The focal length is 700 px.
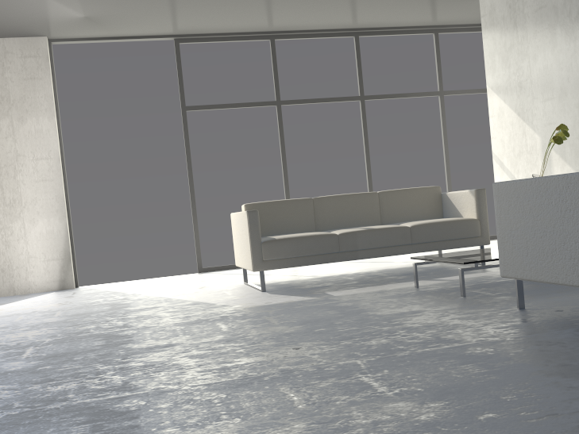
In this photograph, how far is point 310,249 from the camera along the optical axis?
16.7ft

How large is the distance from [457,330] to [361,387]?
895mm

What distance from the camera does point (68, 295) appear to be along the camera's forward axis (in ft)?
20.7

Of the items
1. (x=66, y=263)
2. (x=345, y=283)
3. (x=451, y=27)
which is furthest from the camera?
(x=451, y=27)

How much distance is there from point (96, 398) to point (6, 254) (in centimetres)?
505

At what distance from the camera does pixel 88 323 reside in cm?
423

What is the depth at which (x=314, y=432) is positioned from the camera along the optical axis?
1.73 metres

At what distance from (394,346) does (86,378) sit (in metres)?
1.17

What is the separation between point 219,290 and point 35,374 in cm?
265

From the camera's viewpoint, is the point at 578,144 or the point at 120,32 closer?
the point at 578,144

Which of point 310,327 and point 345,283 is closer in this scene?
point 310,327

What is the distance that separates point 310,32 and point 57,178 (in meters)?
3.10

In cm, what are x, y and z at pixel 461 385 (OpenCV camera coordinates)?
(50, 49, 202)

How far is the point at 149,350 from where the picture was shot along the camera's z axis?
122 inches

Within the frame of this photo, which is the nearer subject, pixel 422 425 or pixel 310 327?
pixel 422 425

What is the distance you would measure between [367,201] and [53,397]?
383cm

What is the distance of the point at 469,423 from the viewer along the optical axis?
5.50 ft

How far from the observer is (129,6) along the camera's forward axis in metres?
6.31

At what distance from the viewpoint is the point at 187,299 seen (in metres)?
5.02

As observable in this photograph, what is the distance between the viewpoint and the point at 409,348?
260cm

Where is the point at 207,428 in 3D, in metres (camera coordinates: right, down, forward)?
(-0.22, 0.56, 1.85)

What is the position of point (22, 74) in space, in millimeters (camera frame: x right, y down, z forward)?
(-2602, -1383, 6939)

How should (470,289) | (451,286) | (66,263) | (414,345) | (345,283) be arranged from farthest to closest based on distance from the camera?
(66,263), (345,283), (451,286), (470,289), (414,345)
